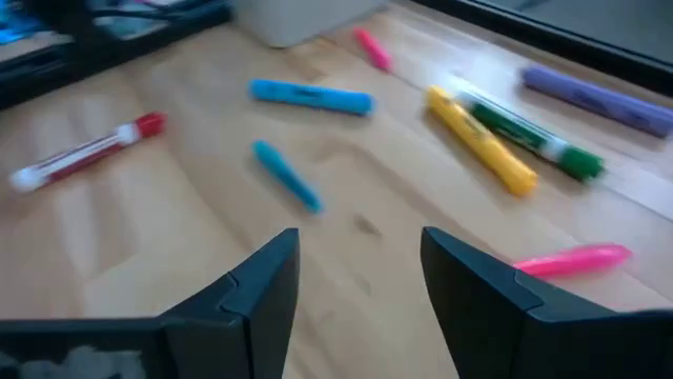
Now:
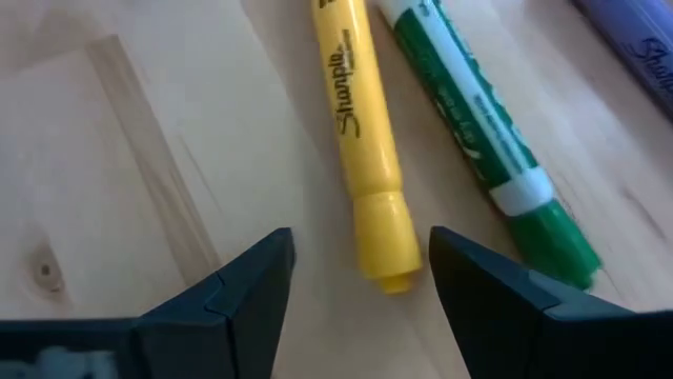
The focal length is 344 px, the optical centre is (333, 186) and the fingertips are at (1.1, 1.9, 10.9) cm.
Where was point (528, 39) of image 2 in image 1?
[519, 105]
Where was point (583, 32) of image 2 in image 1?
[545, 98]
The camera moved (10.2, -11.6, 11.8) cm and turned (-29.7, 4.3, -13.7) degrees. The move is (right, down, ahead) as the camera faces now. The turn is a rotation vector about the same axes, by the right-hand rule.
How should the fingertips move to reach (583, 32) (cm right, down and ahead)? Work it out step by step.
Same point in image 1: (545, 98)
Lens distortion: small
With the camera's turn undone = (545, 98) rotated by (29.7, -4.3, 13.7) degrees = (604, -59)
Shift in y = -59 - 32 = -91 px
Pixels from centre = -59 - 186 = -245 px
Depth = (focal length * move down - pixels from centre * move ahead) / shift = (344 * (-11.6) - (-245) * 11.8) / (-91) = (-3990.4 - (-2891)) / (-91) = -1099.4 / (-91) = 12.1 cm
Right of the camera = (x - centre x) * depth / focal length = (583 - 333) * 12.1 / 344 = 8.8 cm
Down from the camera = (y - centre y) * depth / focal length = (32 - 186) * 12.1 / 344 = -5.4 cm
From the fingertips = (right, down, depth) - fingertips = (8.8, -5.4, 12.1) - (1.1, 1.9, 10.9) = (7.7, -7.3, 1.2) cm
Would the fingertips close on that exact spot? no
